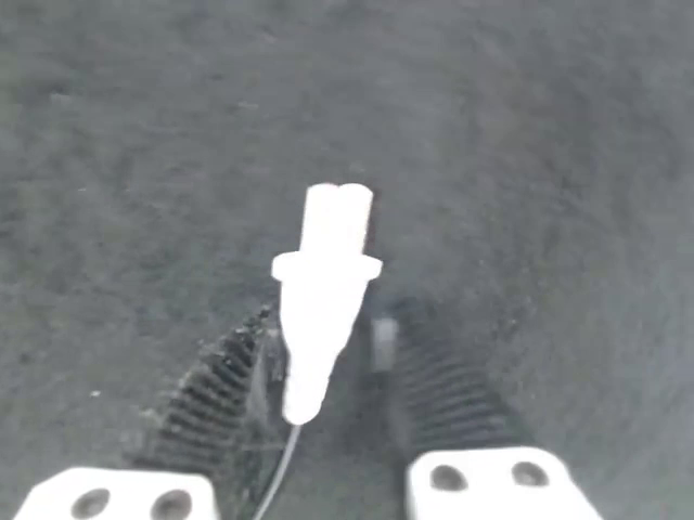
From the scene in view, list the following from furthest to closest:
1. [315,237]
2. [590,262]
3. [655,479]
[655,479]
[590,262]
[315,237]

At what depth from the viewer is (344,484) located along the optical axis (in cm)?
13.7

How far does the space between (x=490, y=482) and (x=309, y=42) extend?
0.084m

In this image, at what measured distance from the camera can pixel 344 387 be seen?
0.124 meters

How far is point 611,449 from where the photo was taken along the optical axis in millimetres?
157

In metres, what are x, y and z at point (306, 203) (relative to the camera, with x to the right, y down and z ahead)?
(-0.008, -0.011, 0.108)

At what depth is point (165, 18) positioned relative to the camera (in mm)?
90

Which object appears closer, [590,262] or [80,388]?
[80,388]

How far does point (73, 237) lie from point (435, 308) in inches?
3.28

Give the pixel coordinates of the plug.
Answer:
(320,294)

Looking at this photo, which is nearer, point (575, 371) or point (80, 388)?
point (80, 388)

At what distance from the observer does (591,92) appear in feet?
0.377

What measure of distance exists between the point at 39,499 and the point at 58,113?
0.065m

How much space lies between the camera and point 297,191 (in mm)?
106

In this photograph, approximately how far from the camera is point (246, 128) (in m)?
0.100

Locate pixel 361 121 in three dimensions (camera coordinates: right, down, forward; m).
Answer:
(0.004, -0.028, 0.105)

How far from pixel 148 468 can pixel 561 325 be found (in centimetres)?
10.9

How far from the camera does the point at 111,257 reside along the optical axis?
0.102 m
